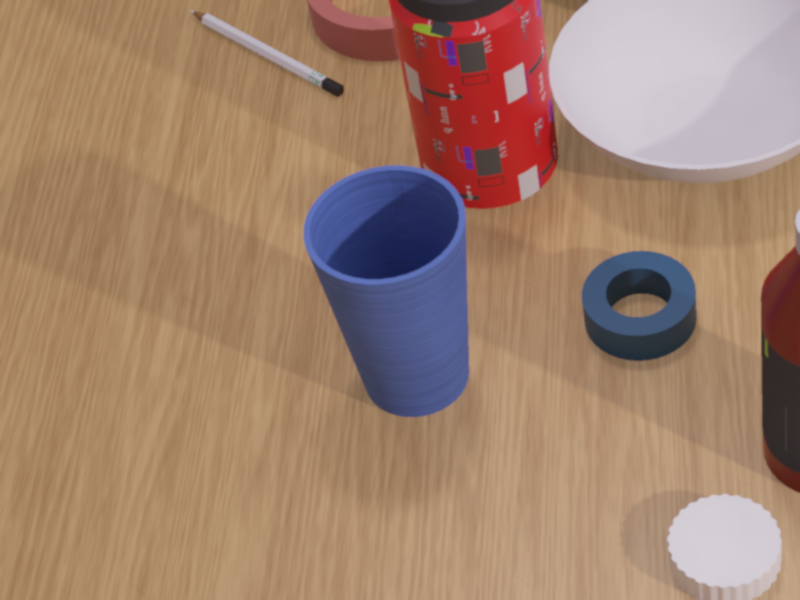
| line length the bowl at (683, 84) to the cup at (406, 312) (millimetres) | 275 |
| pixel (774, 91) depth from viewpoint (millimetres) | 1070 |
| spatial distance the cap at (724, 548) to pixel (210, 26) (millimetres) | 482 |
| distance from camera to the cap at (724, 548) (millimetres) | 870 |
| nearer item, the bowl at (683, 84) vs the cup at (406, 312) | cup |
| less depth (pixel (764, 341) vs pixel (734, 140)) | pixel (764, 341) |
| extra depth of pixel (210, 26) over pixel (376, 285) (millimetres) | 301 |
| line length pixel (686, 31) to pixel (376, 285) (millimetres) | 312 |
